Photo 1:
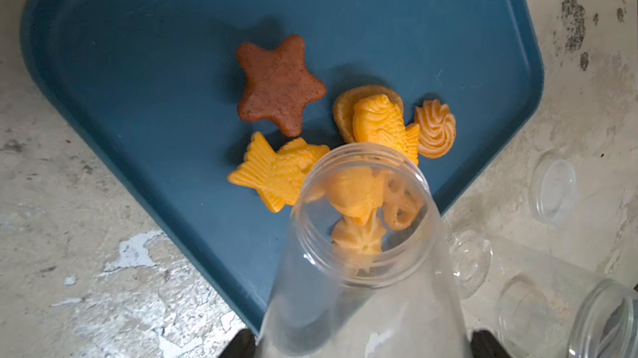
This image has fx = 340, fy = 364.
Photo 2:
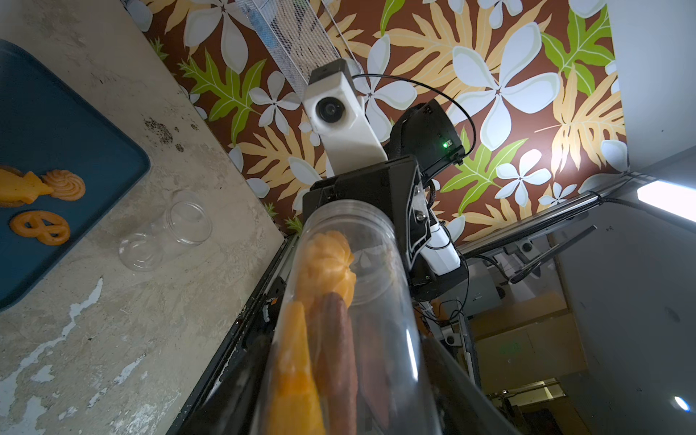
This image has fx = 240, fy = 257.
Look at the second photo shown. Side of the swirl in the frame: left.
